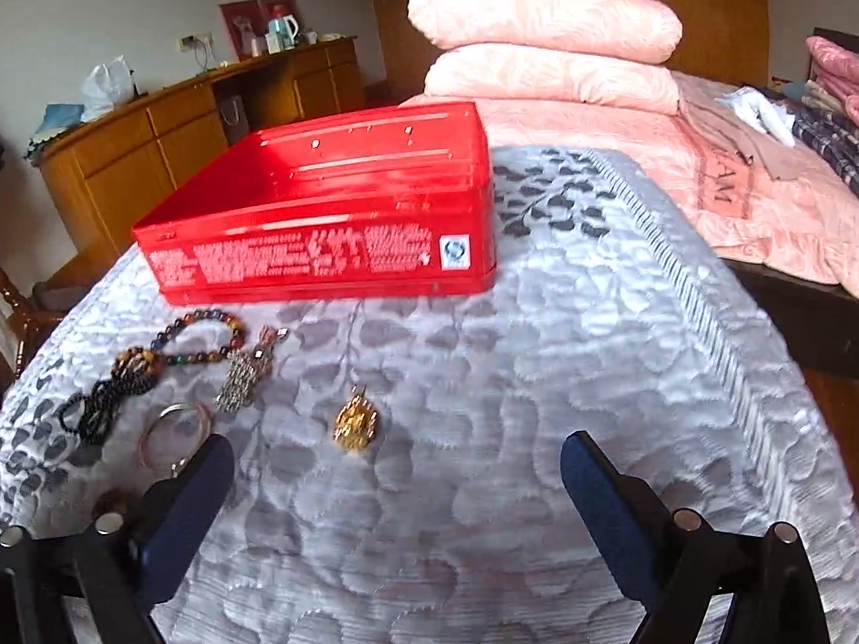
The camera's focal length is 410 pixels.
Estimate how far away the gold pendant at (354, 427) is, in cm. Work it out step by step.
Actual size: about 2.6 cm
Edge pixels: (342, 449), (371, 401)
Apparent size = sqrt((371 - 342)^2 + (449 - 401)^2) = 56 px
Distance = focal length * actual size / apparent size = 410 * 2.6 / 56 = 19.0 cm
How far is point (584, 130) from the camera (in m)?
0.675
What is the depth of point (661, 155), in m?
0.603
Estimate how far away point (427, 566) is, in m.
0.126
